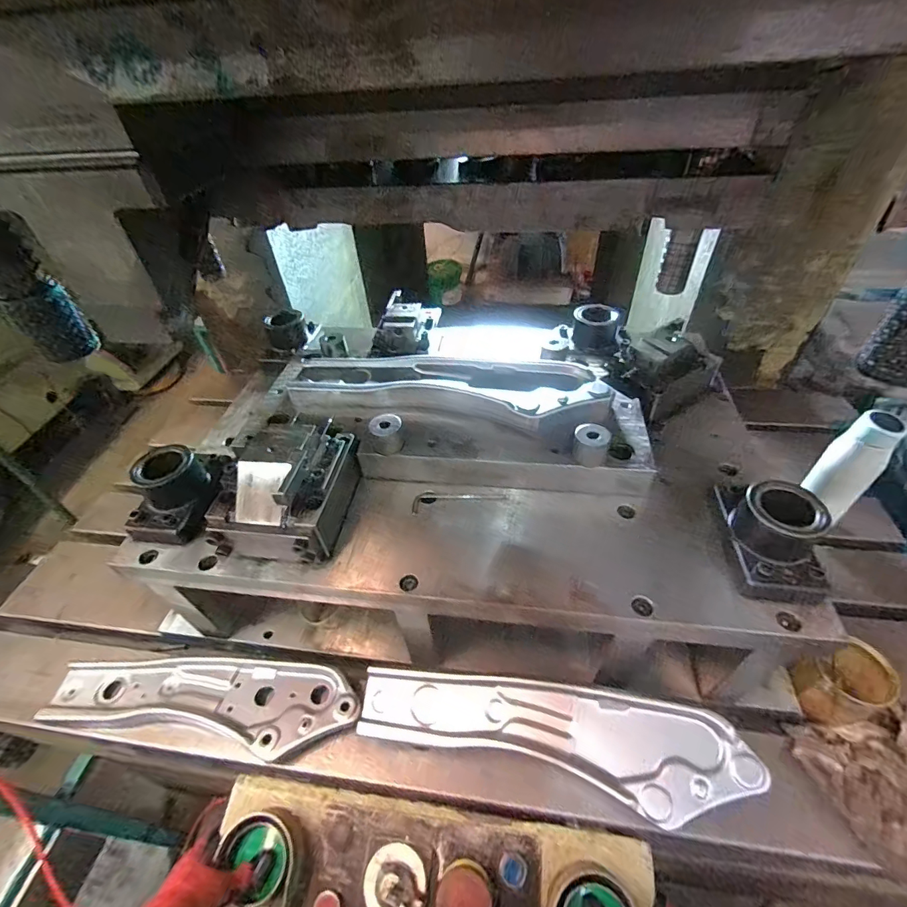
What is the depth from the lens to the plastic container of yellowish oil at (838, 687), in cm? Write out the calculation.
Edge pixels: (800, 708), (892, 666)
True size across the line of sight ≈ 12.4 cm
Size in pixels = √((892 − 800)² + (708 − 666)²) = 101 px
Focal length ≈ 440 px
Depth = focal length × true size / size in pixels = 440 × 12.4 / 101 = 54.0 cm
